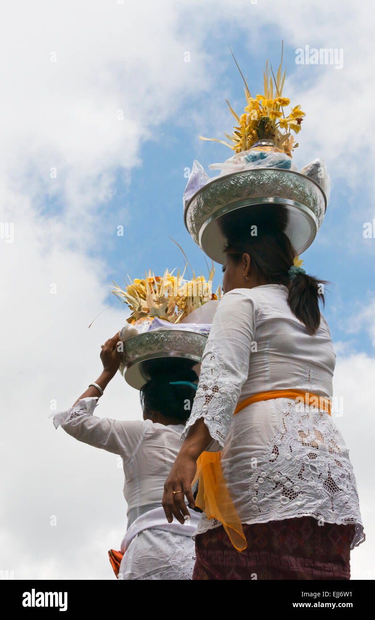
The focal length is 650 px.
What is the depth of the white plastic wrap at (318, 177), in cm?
295.7
